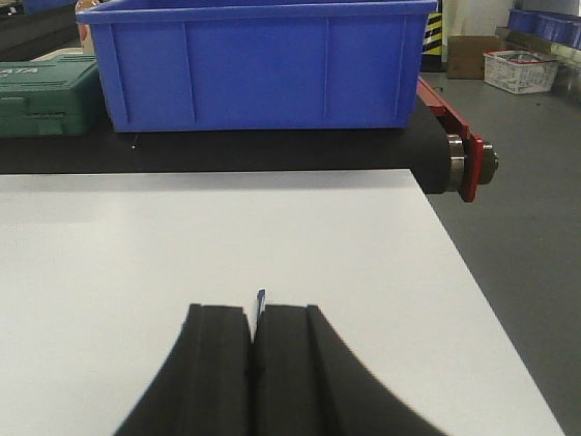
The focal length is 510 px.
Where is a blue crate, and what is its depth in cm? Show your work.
Location: (303, 57)
Endpoints: (98, 61), (420, 55)
Apparent size = sqrt((420 - 98)**2 + (61 - 55)**2) = 322 px
Actual size ~ 44.3 cm
Distance from the camera = focal length * actual size / apparent size = 510 * 44.3 / 322 = 70.2 cm
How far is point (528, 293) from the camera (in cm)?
163.2
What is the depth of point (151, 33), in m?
0.698
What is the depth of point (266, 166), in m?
0.732
